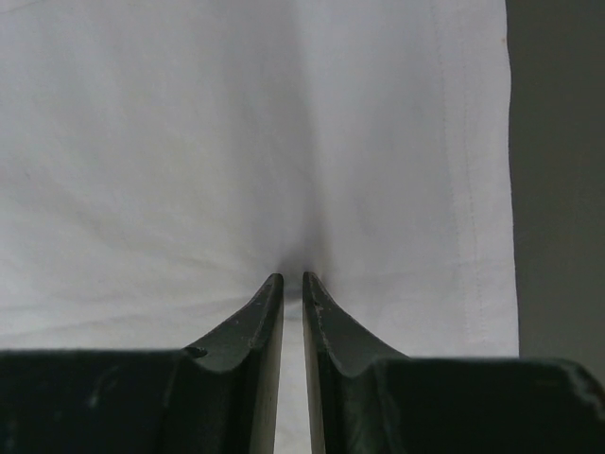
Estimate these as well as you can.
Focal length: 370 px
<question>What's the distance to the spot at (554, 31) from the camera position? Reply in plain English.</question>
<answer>I'd estimate 113 mm.</answer>
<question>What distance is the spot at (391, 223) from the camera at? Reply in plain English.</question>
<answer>139 mm from the camera.</answer>
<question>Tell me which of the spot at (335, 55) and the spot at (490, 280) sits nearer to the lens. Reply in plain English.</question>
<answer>Pretty sure it's the spot at (335, 55).</answer>
